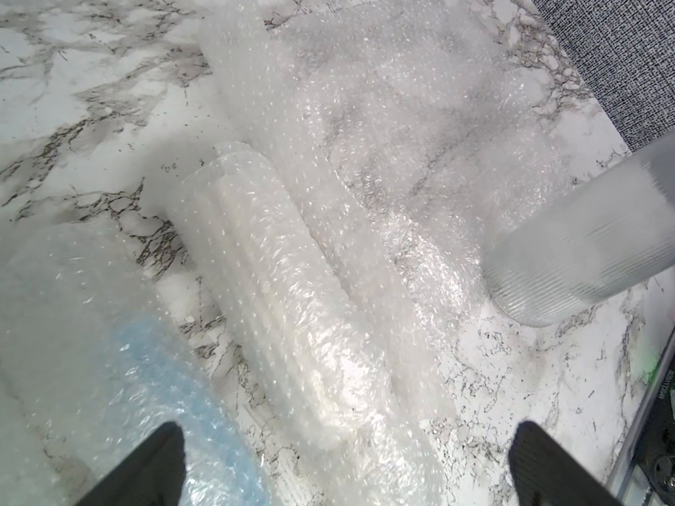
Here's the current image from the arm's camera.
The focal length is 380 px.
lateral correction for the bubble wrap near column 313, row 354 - left
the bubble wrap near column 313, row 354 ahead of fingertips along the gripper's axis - 9.0cm
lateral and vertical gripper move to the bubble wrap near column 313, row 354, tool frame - left: 1.5cm, then down: 6.2cm
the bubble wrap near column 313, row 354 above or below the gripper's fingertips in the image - above
